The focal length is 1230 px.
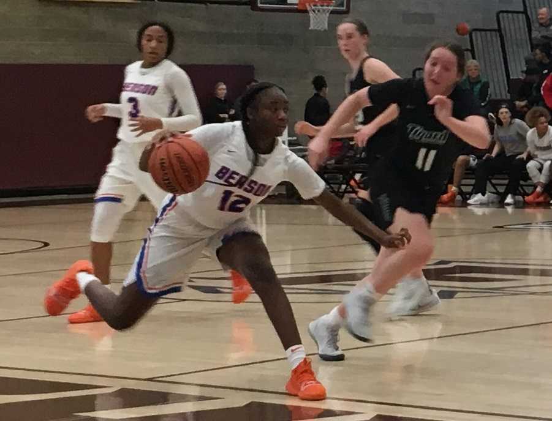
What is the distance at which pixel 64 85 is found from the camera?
19422 mm

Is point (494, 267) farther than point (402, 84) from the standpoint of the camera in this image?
Yes

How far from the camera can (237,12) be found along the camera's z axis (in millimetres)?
21984

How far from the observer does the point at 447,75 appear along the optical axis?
6.78 metres

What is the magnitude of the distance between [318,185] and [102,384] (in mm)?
1387

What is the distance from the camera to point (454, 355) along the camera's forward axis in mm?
6414

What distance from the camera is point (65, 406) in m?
5.19

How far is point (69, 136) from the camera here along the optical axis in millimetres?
19516

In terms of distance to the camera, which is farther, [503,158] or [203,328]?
[503,158]

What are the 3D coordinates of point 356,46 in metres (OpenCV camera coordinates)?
(0.54, -1.09, 8.14)

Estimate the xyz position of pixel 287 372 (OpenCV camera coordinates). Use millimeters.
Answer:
(57, 791, 5980)

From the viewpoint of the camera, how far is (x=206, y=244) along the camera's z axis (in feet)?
19.6

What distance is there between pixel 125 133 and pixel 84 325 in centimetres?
136

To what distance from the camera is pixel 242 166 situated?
5668mm

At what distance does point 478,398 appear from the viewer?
5.35m

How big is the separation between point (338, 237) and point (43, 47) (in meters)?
8.19

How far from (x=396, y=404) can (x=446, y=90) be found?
2260 mm

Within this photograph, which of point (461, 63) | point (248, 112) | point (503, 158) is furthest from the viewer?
point (503, 158)

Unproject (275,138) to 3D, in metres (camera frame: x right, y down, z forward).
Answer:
(0.00, -0.34, 5.75)

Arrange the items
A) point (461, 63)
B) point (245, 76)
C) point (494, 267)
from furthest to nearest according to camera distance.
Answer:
point (245, 76)
point (494, 267)
point (461, 63)

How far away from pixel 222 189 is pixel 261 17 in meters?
17.0

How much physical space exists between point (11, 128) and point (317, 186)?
537 inches
